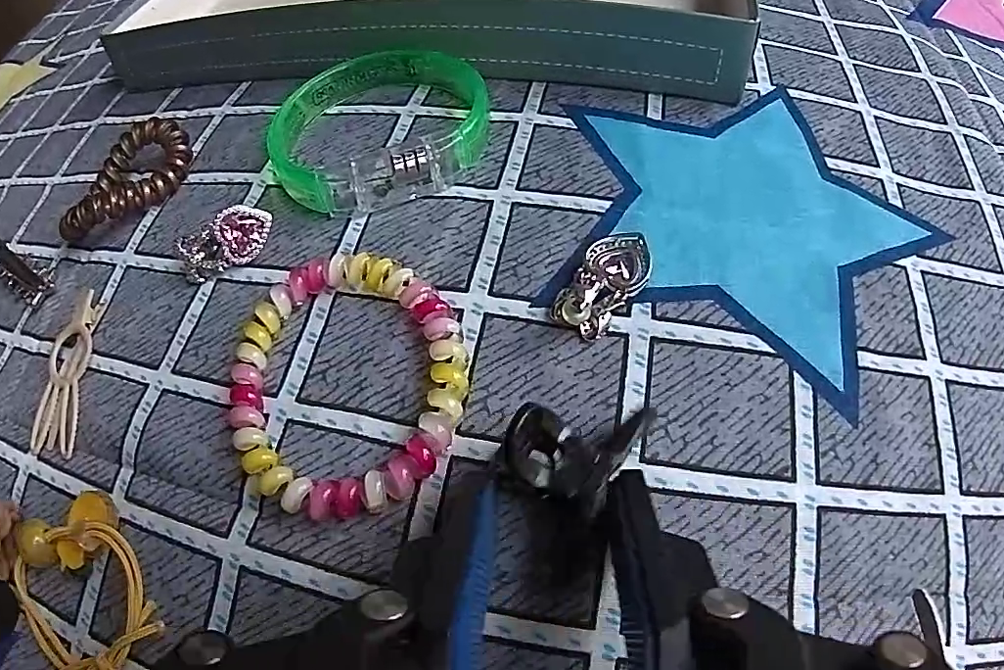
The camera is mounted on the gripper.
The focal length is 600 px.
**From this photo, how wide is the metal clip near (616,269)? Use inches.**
0.6 inches.

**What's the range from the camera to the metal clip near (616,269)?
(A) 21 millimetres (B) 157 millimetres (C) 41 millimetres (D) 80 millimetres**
(B)

